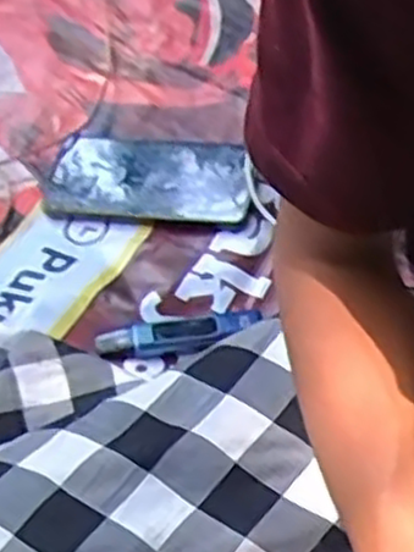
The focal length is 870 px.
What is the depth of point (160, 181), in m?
0.692
